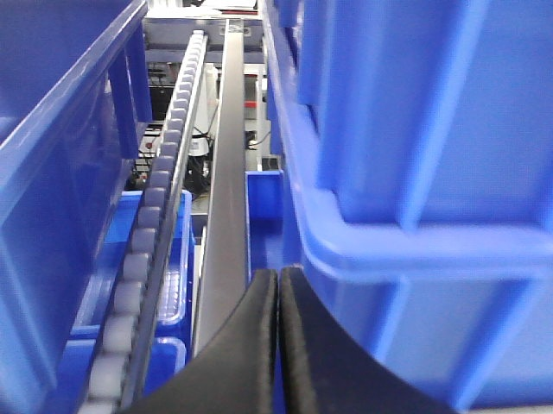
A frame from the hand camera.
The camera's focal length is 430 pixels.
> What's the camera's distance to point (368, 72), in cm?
15.1
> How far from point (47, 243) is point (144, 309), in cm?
11.2
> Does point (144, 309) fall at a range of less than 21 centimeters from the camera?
no
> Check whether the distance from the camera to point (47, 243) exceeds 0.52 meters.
no
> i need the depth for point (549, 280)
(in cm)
19.9
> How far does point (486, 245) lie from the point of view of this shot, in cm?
17.9
